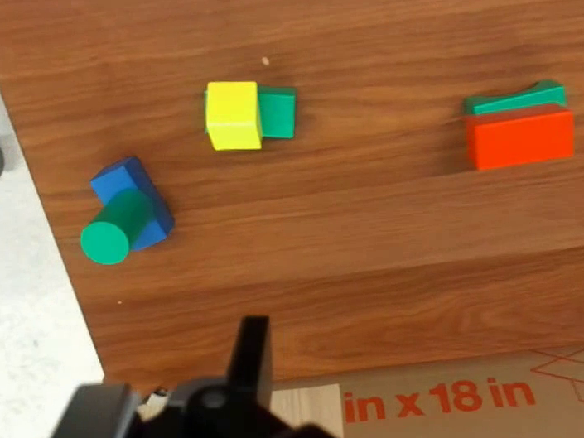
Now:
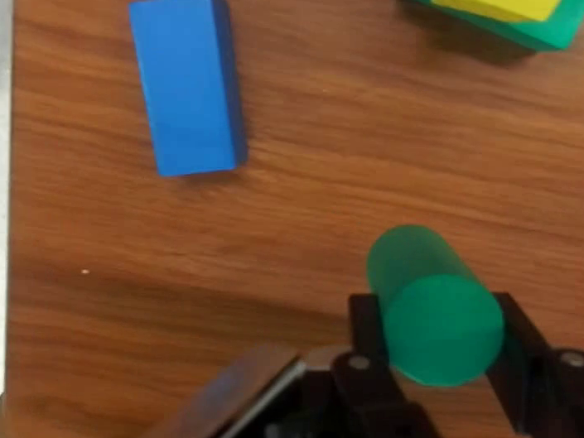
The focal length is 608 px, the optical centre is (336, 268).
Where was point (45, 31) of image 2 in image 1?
[57, 196]
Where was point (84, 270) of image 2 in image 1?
[119, 301]
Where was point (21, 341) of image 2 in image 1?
[100, 346]
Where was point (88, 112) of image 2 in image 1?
hidden
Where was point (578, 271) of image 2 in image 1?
[364, 224]
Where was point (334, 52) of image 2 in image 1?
[196, 160]
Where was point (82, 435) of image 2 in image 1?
[150, 383]
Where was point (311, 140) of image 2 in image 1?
[202, 204]
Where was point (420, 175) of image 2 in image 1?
[263, 204]
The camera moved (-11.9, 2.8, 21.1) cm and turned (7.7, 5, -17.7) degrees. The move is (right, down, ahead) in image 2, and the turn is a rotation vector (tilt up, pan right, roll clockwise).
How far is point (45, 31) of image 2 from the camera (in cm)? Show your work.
In image 1: (57, 196)
Lens distortion: small
Corrected for the turn = (57, 196) rotated by (-7.7, -5, 17.7) degrees = (20, 184)
Parallax in y = 184 - 31 = 153 px
Pixels from centre = 184 - 268 = -84 px
Depth = (focal length * move down - pixels from centre * move ahead) / parallax = (608 * 2.8 - (-84) * 21.1) / 153 = (1702.4 - (-1772.4)) / 153 = 3474.8 / 153 = 22.7 cm
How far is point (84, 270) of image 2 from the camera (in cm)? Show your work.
In image 1: (119, 301)
Lens distortion: small
Corrected for the turn = (119, 301) rotated by (-7.7, -5, 17.7) degrees = (43, 306)
Parallax in x = 43 - 84 = -41 px
Pixels from centre = 43 - 336 = -293 px
Depth = (focal length * move right - pixels from centre * move ahead) / parallax = (608 * (-11.9) - (-293) * 21.1) / (-41) = (-7235.2 - (-6182.3)) / (-41) = -1052.9 / (-41) = 25.7 cm
